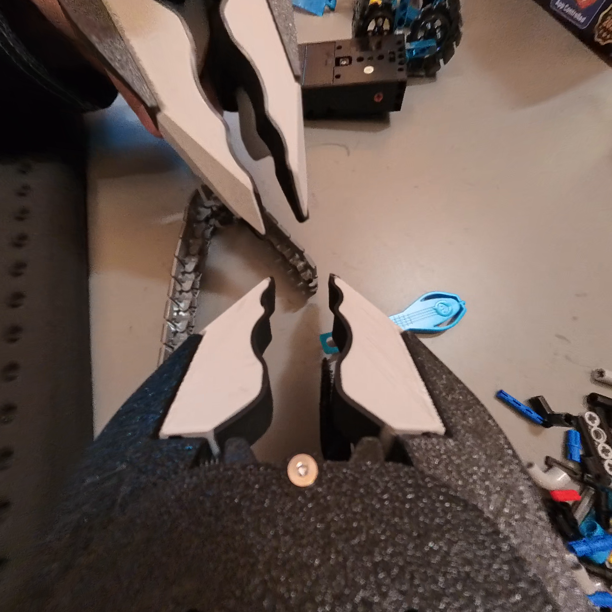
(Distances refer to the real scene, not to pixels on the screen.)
Q: Distance from the spot at x=551, y=471 to the spot at x=275, y=379?
A: roughly 15.4cm
Q: Quick one: depth of the spot at x=597, y=172?
A: roughly 20.9cm
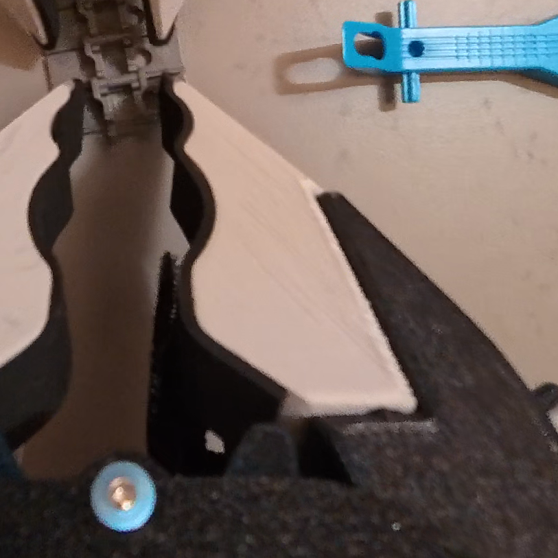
Q: Distance from the spot at x=316, y=252 to the spot at x=188, y=197?
A: roughly 2.8cm
Q: Quick one: depth of the spot at x=316, y=252?
A: roughly 8.9cm
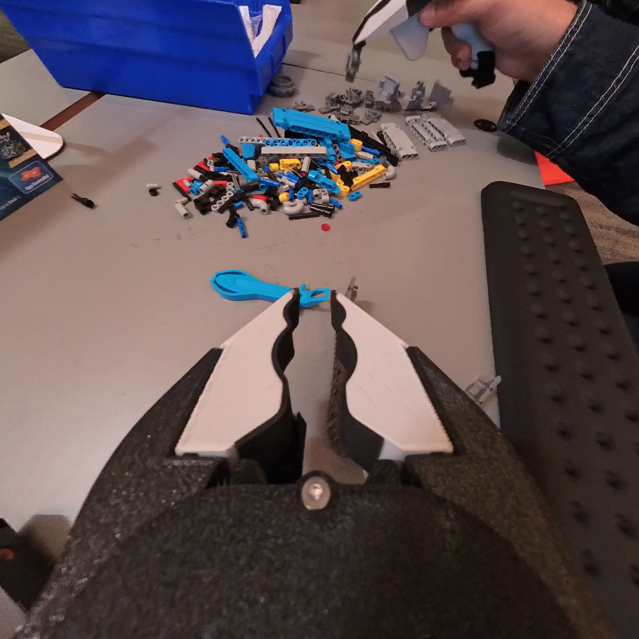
Q: Distance from the spot at x=601, y=385 to the spot at x=605, y=552?
A: roughly 9.8cm
Q: Quick one: depth of the spot at x=187, y=377?
A: roughly 8.2cm
